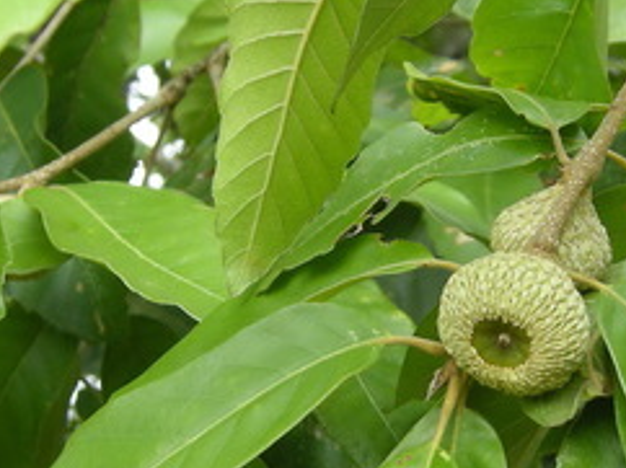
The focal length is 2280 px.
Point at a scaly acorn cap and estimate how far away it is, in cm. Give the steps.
Position in the image: (516, 324)
Opposite edges: (446, 285), (583, 360)
Span in pixels = sqrt((583 - 446)^2 + (360 - 285)^2) = 156 px
Actual span ≈ 3.0 cm
Distance = focal length * actual span / span in pixels = 2280 * 3.0 / 156 = 43.8 cm
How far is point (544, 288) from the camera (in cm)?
42.8
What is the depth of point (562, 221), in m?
0.455
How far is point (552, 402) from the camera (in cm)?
44.5
